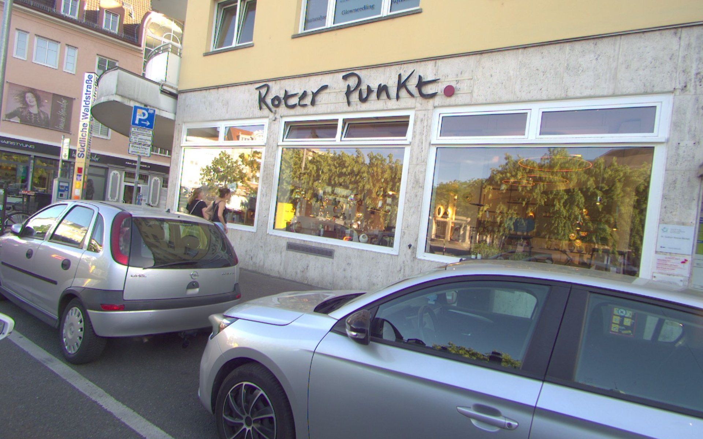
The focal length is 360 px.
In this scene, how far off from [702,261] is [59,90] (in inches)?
1168

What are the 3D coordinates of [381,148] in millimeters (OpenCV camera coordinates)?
(540, -1491, 6942)

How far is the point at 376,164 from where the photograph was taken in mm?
12131

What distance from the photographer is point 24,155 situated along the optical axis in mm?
21436

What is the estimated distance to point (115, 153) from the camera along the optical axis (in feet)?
78.7

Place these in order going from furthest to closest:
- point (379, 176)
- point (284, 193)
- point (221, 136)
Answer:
point (379, 176) > point (221, 136) > point (284, 193)

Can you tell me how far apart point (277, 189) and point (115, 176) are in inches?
840

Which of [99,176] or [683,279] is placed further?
[99,176]

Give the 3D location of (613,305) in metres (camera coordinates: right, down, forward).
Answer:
(1.12, 0.31, 1.55)

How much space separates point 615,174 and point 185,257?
462 inches

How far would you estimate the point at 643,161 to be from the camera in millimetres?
7033

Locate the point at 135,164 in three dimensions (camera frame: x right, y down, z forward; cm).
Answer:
(-1484, -423, 2466)

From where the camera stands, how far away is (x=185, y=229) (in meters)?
3.78

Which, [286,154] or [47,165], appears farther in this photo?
[47,165]

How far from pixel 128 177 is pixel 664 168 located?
29.2 metres

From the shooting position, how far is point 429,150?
6404 millimetres

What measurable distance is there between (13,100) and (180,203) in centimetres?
1909

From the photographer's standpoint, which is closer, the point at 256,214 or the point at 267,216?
the point at 267,216

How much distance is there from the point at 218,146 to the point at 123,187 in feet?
64.1

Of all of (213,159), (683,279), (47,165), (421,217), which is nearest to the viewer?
(683,279)

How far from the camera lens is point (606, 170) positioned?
1138cm

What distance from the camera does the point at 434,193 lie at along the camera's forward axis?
6.59 m

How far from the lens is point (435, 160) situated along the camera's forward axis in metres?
6.34
